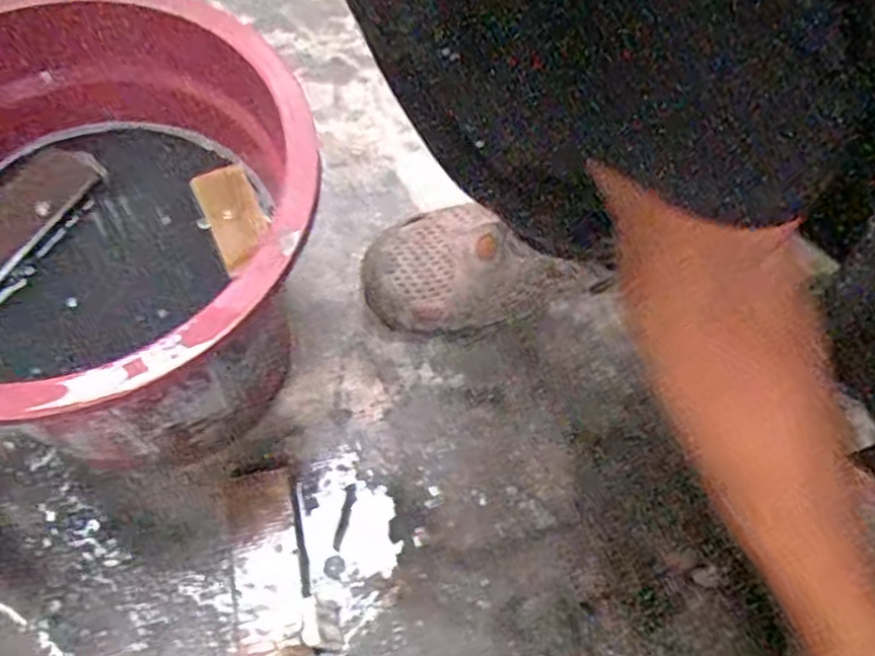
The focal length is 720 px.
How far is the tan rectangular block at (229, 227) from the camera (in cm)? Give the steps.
Endpoints: (196, 176), (237, 274)
Actual size ≈ 7.0 cm
Apparent size = √((237 − 196)² + (274 − 176)²) = 106 px
Distance = focal length × actual size / apparent size = 720 × 7.0 / 106 = 47.5 cm
